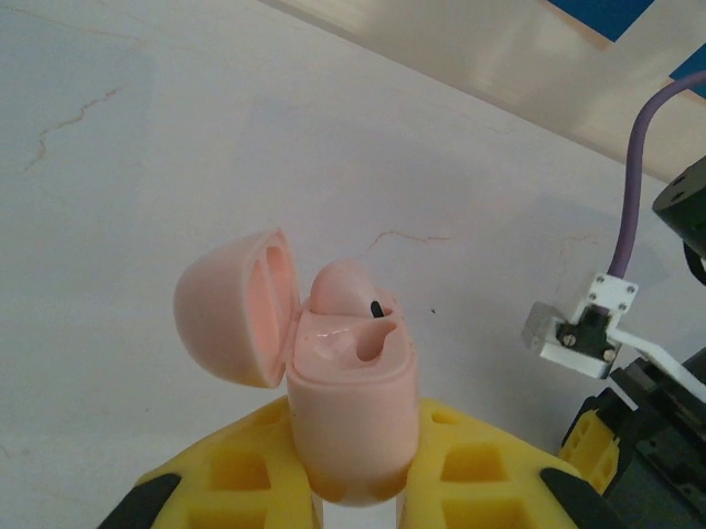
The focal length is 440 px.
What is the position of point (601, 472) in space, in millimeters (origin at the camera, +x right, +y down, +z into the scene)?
(124, 104, 214)

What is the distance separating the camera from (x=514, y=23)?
1.756 feet

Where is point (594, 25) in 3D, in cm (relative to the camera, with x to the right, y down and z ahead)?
(30.9, -30.6, 55.2)

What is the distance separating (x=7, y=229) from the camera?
205 mm

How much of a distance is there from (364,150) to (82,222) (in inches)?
9.15

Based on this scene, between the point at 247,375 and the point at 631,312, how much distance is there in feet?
1.557

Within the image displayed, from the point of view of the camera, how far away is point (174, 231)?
0.809ft

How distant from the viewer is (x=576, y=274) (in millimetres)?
429

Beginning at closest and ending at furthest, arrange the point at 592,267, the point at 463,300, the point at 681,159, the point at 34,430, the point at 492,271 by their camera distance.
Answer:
the point at 34,430 → the point at 463,300 → the point at 492,271 → the point at 592,267 → the point at 681,159

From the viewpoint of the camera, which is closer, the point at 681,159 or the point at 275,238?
the point at 275,238

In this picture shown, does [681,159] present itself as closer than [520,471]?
No

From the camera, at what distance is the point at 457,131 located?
490 millimetres

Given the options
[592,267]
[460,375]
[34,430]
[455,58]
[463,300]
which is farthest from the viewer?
[455,58]

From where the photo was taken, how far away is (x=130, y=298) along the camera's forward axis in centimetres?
21.4

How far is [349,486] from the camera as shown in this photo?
0.068 m

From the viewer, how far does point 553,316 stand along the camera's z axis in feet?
0.709

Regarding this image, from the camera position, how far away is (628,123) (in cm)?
68.8

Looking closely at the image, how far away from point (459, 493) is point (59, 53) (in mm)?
352

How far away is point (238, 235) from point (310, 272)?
0.163 feet

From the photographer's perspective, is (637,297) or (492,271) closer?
(492,271)

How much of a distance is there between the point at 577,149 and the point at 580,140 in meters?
0.074

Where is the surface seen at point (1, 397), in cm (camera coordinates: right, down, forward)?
(-13.8, 5.2, 16.8)

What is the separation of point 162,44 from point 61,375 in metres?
0.273
